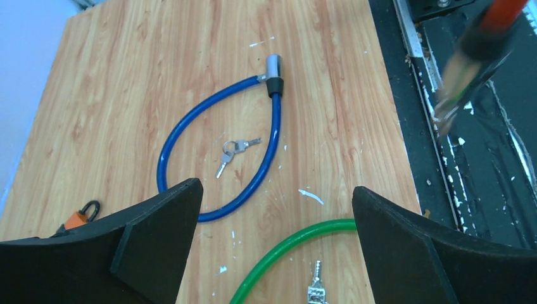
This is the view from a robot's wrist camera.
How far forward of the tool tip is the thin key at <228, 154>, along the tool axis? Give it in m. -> 0.158 metres.
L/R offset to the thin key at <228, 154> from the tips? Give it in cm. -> Left by 6.4 centimetres.
